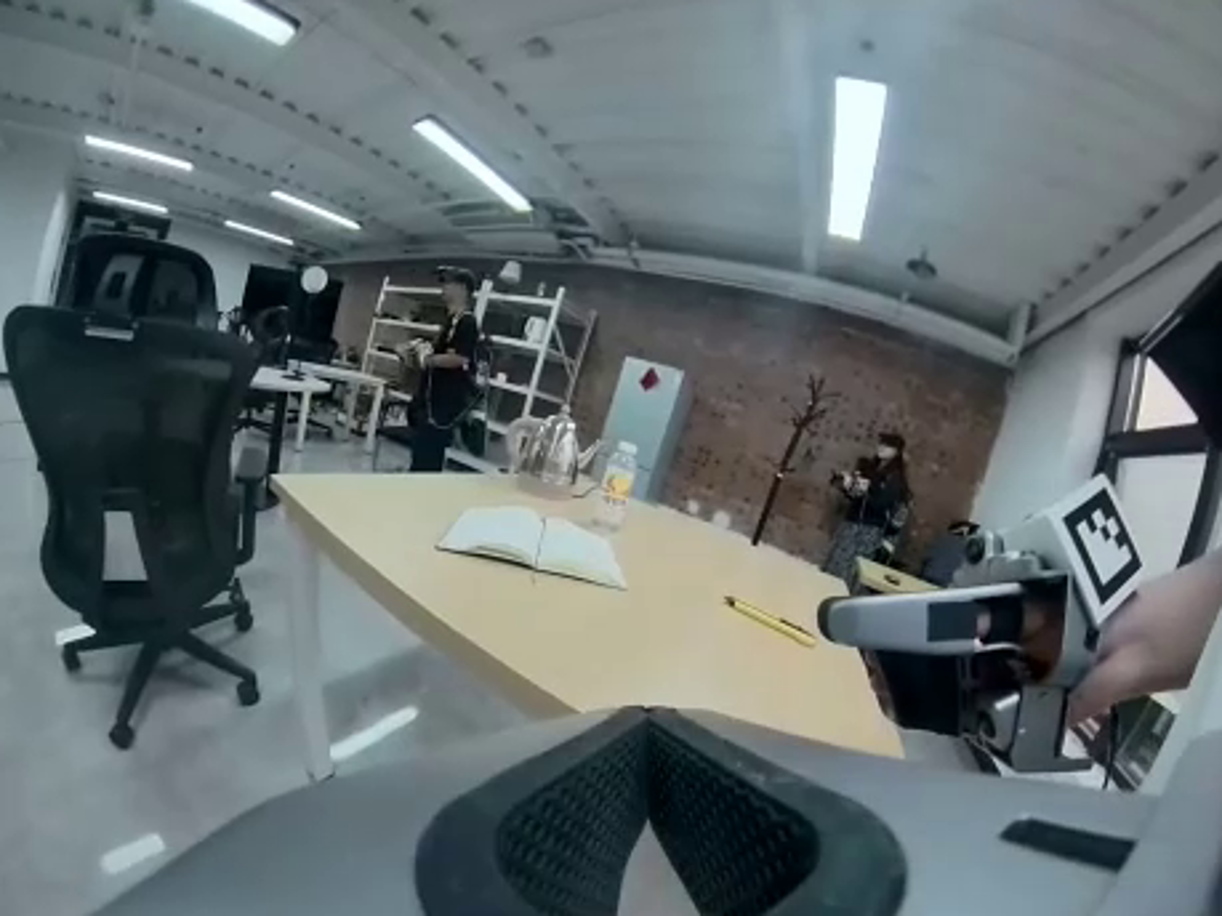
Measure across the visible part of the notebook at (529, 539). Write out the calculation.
Physical size ≈ 27.7 cm
Opposite edges: (455, 522), (616, 559)
Apparent size = √((616 − 455)² + (559 − 522)²) = 165 px
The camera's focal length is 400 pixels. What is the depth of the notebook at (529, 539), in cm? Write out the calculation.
Depth = focal length × physical size ÷ apparent size = 400 × 27.7 ÷ 165 = 67.2 cm
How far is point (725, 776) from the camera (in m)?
0.075
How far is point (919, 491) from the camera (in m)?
2.899
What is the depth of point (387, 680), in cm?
115.5
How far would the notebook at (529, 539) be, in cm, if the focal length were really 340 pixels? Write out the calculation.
Depth = focal length × physical size ÷ apparent size = 340 × 27.7 ÷ 165 = 57.1 cm
